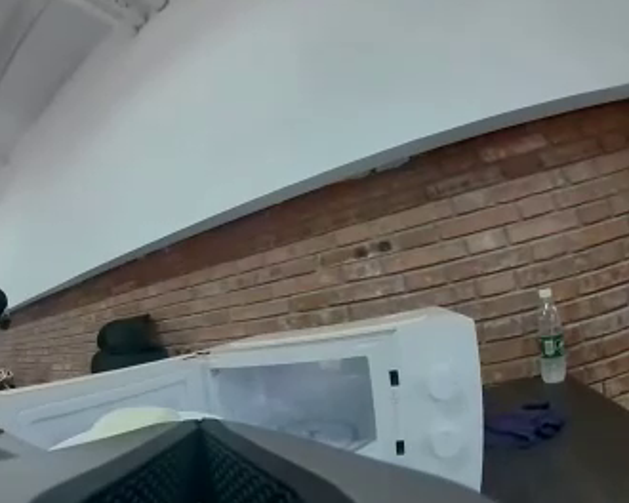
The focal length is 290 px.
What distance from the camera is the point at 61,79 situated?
5.053 feet

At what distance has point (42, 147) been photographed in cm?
153.5

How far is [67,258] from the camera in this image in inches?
48.95

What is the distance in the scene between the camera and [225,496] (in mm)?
75

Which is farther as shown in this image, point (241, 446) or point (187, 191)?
point (187, 191)

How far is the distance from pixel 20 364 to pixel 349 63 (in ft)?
10.96

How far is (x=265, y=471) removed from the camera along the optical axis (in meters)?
0.07

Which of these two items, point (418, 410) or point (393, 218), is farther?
point (393, 218)

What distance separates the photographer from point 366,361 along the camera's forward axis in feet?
1.35

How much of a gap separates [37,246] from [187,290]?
1441 mm

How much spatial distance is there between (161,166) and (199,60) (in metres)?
0.51

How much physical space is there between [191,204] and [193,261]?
253mm

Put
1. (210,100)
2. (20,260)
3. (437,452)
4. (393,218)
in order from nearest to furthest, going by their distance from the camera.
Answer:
(437,452), (393,218), (210,100), (20,260)

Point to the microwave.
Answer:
[359,389]

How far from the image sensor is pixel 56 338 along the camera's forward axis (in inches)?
55.44

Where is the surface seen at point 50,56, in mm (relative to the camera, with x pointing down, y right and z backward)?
(-1565, -1758, -1328)

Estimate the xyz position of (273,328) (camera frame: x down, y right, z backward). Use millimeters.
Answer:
(265, -132, -970)

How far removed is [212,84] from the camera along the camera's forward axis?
3.384 ft
